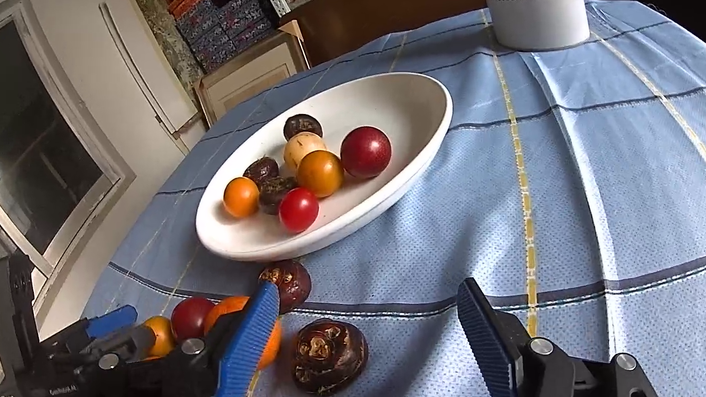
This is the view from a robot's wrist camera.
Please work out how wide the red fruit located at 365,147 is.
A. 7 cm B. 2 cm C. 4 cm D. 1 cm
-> C.
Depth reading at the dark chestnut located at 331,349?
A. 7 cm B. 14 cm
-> B.
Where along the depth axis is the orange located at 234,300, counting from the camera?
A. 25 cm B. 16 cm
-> B.
